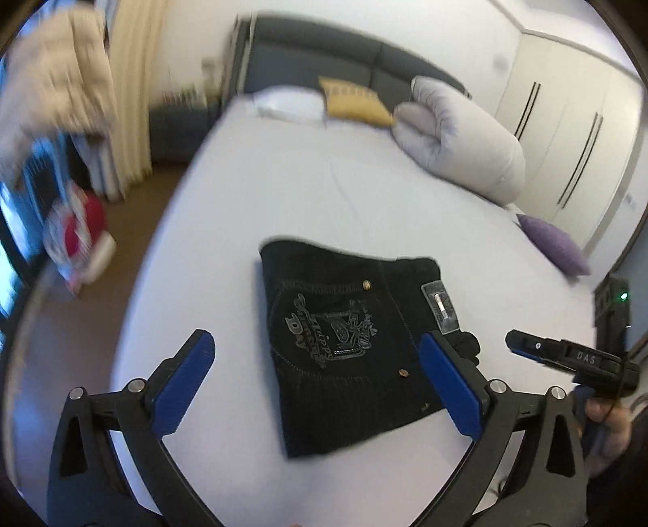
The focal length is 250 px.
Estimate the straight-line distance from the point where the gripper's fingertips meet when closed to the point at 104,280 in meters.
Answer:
1.473

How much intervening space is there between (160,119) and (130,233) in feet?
2.894

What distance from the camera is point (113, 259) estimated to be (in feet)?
3.681

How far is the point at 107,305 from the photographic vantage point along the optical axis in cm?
93.5

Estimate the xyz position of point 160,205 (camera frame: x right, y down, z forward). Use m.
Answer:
(-1.129, -0.430, 1.514)

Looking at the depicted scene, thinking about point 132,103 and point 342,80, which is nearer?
point 132,103

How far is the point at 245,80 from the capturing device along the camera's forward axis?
1461mm

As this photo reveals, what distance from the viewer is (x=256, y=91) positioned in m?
1.527

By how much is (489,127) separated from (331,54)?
1.316 metres

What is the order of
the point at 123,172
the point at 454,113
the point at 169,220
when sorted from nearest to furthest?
the point at 169,220
the point at 454,113
the point at 123,172

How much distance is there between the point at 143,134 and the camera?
1340 millimetres

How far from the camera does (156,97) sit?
4.692 ft

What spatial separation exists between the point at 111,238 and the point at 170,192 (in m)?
0.615

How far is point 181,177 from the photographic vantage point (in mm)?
1810

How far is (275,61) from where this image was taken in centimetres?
139.5

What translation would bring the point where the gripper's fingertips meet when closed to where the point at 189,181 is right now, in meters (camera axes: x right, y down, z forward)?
(-0.340, -0.258, 0.452)

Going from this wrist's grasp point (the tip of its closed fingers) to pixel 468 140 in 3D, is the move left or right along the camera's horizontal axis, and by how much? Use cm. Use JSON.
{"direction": "right", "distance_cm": 68.2}

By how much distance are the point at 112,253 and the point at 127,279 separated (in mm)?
270

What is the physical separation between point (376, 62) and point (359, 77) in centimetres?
21.1

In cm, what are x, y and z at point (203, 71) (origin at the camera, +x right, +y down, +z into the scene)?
(-92.5, -157.0, 142.1)

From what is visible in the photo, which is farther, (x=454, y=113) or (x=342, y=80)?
(x=342, y=80)

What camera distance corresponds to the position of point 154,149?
1.516 m

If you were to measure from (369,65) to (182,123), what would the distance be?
1.512m

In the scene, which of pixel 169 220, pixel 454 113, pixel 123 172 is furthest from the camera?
pixel 123 172

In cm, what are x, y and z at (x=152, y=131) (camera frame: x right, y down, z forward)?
(-126.2, -102.4, 140.4)
